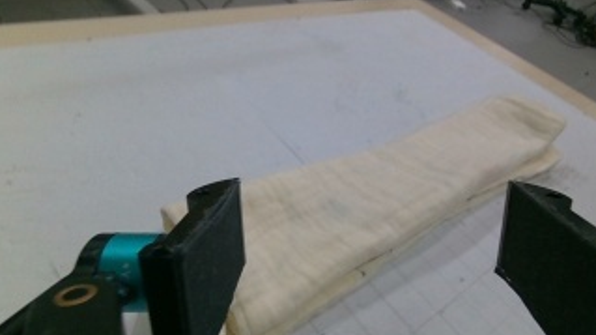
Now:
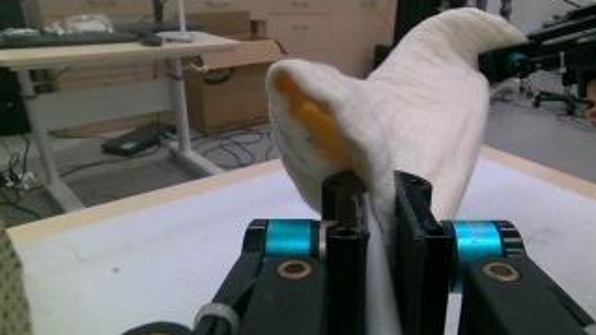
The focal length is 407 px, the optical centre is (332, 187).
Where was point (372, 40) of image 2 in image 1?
out of view
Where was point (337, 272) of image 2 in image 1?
on the gripper
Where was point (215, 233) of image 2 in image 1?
[96, 108]
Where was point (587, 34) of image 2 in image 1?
out of view
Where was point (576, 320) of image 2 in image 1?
on the gripper
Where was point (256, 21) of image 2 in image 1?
out of view
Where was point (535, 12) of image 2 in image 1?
out of view
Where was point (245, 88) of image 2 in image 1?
out of view
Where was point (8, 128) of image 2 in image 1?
out of view
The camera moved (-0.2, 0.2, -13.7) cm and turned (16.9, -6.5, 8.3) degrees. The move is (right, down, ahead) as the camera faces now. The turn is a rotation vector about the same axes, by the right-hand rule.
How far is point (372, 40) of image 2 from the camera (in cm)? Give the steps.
Same point in image 1: out of view, so can't triangulate
Depth ≈ 343.8 cm
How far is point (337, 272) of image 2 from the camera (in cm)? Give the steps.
Same point in image 1: it moves with the camera, so can't triangulate
Depth ≈ 8.0 cm
